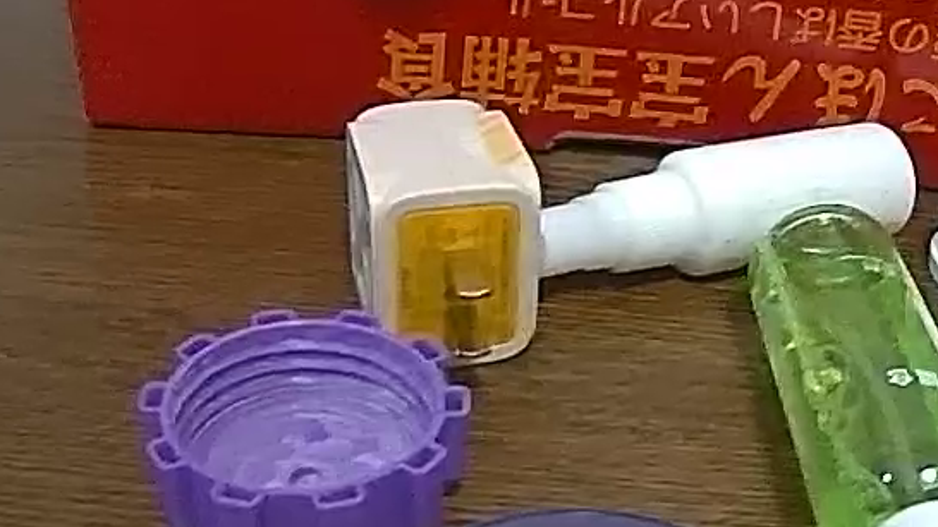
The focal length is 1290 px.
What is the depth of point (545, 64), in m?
0.316
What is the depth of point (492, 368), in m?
0.251
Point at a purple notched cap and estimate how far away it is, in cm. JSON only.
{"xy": [306, 440], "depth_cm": 20.6}
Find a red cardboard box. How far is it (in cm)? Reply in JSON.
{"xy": [658, 24], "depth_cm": 30.8}
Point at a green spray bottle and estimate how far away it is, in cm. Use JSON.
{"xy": [882, 402], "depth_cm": 20.4}
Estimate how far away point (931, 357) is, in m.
0.212
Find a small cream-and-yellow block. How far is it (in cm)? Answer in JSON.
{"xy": [444, 230], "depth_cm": 23.2}
